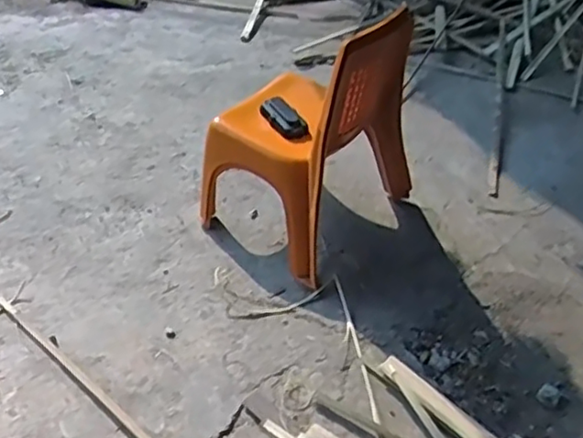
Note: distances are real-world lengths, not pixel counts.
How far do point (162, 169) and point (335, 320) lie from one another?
2.017ft

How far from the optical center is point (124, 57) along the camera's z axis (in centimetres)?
201.2

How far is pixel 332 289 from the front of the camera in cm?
117.2

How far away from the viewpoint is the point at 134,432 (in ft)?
3.022

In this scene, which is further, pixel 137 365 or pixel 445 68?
pixel 445 68

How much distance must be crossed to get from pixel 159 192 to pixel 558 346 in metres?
0.866

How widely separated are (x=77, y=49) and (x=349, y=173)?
106.2cm

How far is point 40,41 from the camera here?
2.089 meters

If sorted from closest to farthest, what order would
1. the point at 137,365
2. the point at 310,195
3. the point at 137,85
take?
the point at 137,365 < the point at 310,195 < the point at 137,85

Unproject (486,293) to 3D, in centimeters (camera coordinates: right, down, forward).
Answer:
(37.4, 14.3, 125.9)

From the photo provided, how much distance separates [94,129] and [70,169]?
0.196m

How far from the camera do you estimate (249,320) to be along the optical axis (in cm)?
113.3

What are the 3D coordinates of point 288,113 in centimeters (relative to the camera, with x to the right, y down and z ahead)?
(-0.6, -20.4, 126.8)

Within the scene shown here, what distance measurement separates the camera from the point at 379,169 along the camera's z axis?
4.793 ft

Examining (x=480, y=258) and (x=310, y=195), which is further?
(x=480, y=258)

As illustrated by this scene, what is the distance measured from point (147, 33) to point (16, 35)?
1.400ft

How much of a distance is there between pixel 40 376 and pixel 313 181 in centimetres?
54.9

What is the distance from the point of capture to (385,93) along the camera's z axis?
4.114 ft

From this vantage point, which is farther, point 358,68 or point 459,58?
point 459,58

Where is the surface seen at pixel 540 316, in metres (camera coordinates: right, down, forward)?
(0.472, 0.185, 1.247)

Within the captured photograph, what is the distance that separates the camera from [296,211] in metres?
1.163

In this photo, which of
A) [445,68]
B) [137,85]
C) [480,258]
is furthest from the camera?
[445,68]

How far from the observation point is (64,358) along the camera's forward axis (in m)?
1.026
